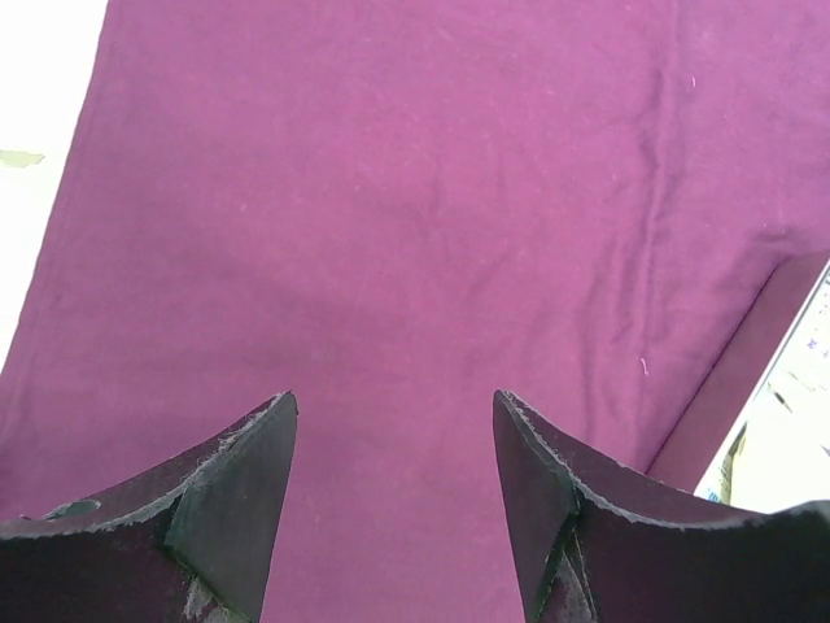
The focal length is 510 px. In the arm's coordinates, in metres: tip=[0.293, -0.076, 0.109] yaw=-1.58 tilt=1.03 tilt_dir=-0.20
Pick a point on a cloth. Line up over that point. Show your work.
Cloth: pixel (393, 210)
Spot straight below the gripper: (344, 397)
Offset right in the picture ≈ 0.023 m
Offset up in the picture ≈ 0.094 m
Picture right, in the arm's axes = (cos(yaw), sin(yaw)) = (cos(-1.58), sin(-1.58)) = (-0.009, -1.000)
Picture up, in the arm's axes = (-sin(yaw), cos(yaw)) = (1.000, -0.009)
Move = offset right · picture right + offset up · picture up = 0.023 · (-0.009, -1.000) + 0.094 · (1.000, -0.009) = (0.094, -0.024) m
Target = tip + move = (0.293, -0.076) + (0.094, -0.024) = (0.387, -0.100) m
Distance to move = √(0.094² + (-0.024)²) = 0.097 m
Lined up already (within 0.02 m)? 0.097 ≥ 0.02, so no
